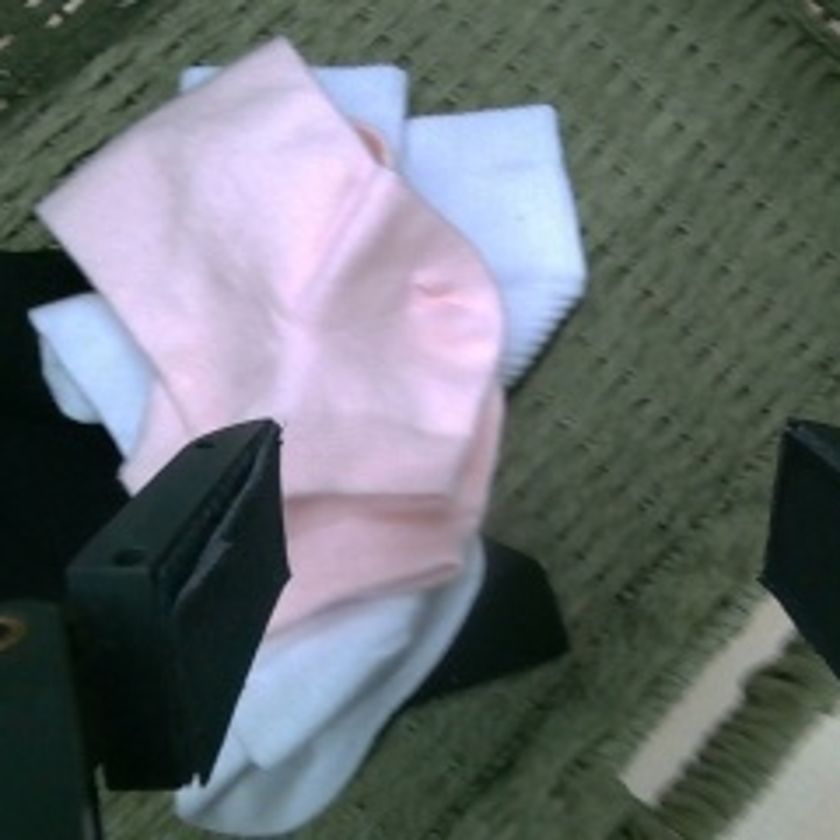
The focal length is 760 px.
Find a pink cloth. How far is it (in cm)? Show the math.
Pixel: (299, 288)
Opposite edges: (105, 149), (460, 546)
Span in pixels = sqrt((460 - 105)^2 + (546 - 149)^2) = 533 px
Real span: about 13.6 cm
Distance from the camera = focal length * real span / span in pixels = 760 * 13.6 / 533 = 19.4 cm
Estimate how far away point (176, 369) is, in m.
0.193
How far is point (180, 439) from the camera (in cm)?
19.2
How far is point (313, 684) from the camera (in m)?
0.174
